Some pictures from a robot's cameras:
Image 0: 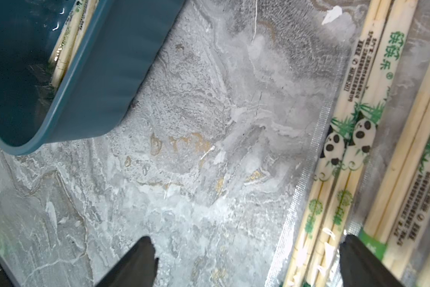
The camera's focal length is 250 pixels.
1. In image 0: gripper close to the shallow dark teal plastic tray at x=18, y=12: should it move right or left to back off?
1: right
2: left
1
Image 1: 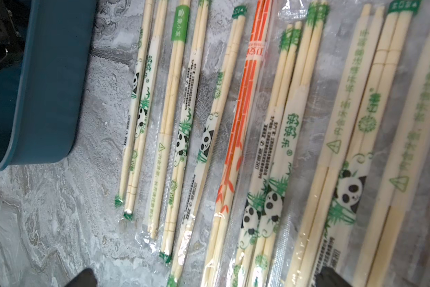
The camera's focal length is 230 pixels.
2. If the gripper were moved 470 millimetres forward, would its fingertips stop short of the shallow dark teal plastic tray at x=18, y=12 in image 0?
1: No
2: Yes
1
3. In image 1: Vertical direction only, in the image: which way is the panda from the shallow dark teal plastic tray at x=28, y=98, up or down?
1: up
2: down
2
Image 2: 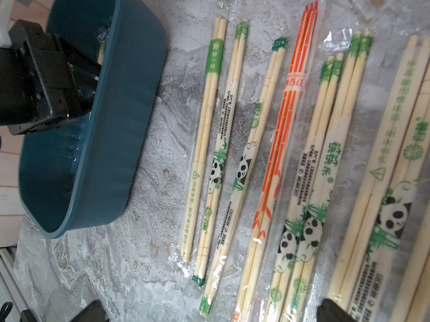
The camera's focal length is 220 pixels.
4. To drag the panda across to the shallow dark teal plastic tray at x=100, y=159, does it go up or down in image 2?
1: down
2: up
2
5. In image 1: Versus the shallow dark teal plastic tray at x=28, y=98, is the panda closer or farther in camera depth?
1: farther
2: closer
2
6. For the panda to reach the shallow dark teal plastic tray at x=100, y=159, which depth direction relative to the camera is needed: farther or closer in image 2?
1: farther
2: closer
1
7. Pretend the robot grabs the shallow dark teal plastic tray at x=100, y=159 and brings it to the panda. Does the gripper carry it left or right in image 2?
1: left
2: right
2
